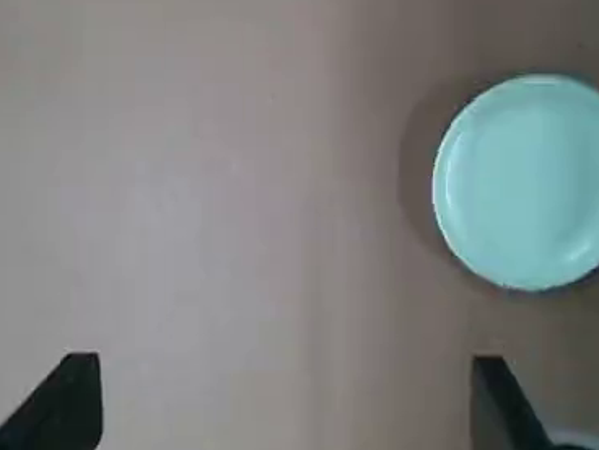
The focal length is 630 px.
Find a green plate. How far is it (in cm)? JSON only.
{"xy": [539, 167], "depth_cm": 59.7}
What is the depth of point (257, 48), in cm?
58.1
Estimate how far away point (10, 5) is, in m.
0.568
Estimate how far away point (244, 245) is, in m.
0.602
